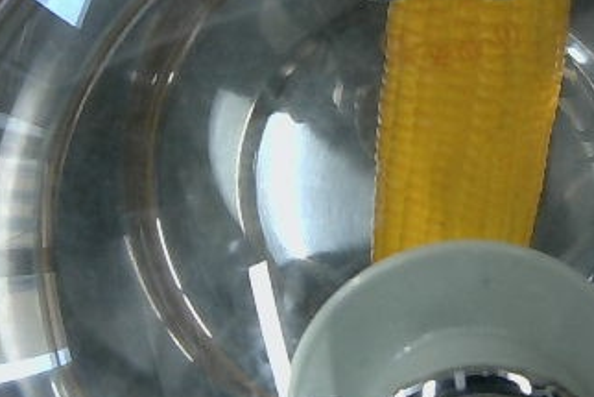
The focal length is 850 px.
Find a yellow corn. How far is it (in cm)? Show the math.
Pixel: (471, 60)
Opposite edges: (383, 85), (556, 100)
Size in the image = sqrt((556 - 383)^2 + (100 - 85)^2) = 174 px
True size ≈ 4.8 cm
Distance = focal length * true size / size in the image = 850 * 4.8 / 174 = 23.4 cm
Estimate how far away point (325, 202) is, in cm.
27.9
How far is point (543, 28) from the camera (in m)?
0.223
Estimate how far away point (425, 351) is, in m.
0.154
